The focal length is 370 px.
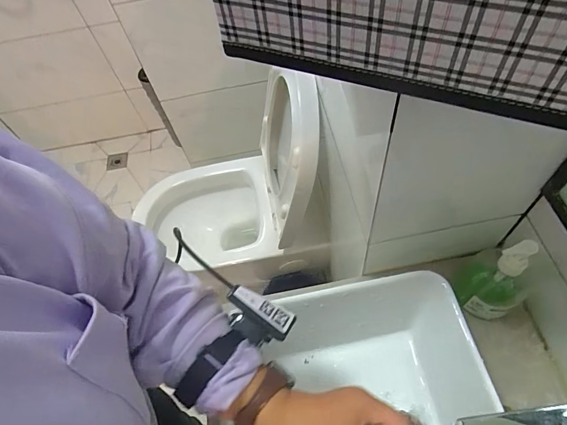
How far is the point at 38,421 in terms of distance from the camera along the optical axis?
195 millimetres

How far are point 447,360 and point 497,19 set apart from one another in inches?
15.82

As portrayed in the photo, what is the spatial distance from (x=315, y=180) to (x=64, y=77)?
129.8cm

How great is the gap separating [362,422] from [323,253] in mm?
711

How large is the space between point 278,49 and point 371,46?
6.6 centimetres

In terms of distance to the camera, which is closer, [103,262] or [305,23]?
[305,23]

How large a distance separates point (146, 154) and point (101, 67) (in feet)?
1.359

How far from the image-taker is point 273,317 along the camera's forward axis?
14.13 inches

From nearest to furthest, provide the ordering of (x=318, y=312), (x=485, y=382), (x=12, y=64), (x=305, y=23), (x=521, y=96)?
(x=521, y=96) < (x=305, y=23) < (x=485, y=382) < (x=318, y=312) < (x=12, y=64)

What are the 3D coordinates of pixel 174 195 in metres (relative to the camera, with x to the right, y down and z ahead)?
(-0.360, -0.055, 1.247)

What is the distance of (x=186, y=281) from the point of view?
13.78 inches

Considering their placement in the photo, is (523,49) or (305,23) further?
(305,23)

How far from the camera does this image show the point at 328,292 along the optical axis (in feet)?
1.558

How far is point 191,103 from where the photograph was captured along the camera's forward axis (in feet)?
3.907

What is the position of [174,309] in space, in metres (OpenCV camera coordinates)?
(-0.097, 0.086, 0.333)

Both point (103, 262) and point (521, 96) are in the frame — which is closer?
point (521, 96)

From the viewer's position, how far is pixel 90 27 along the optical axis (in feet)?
4.529

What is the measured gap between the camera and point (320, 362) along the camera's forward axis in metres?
0.520

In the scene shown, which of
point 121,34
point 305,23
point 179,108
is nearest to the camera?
point 305,23

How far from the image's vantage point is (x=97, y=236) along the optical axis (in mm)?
281

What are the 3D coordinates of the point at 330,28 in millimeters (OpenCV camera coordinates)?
(29, -113, 232)

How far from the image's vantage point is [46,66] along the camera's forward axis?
155.7 cm

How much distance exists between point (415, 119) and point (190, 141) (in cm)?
95.9
